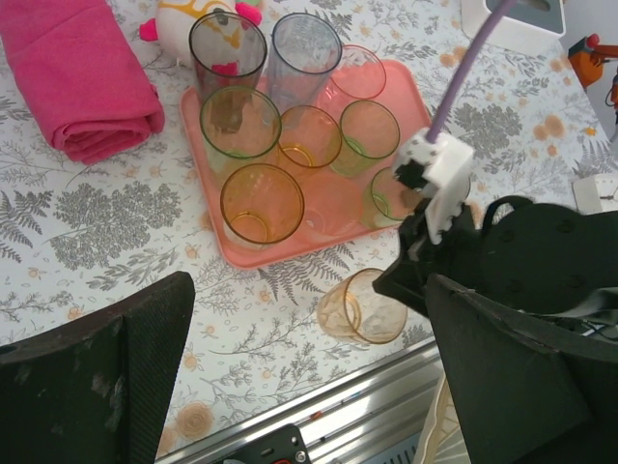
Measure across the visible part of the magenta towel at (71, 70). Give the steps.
Actual size ≈ 13.5 cm
Edges: (24, 96), (126, 41)
Size in pixels = √((126 − 24)² + (96 − 41)²) = 116 px
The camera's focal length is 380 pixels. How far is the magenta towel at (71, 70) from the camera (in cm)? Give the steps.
Depth = focal length × actual size ÷ size in pixels = 380 × 13.5 ÷ 116 = 44.2 cm
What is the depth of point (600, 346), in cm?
7.7
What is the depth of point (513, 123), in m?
0.681
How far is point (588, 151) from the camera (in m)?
0.716
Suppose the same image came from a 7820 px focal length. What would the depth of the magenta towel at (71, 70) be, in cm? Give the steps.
Depth = focal length × actual size ÷ size in pixels = 7820 × 13.5 ÷ 116 = 910.1 cm
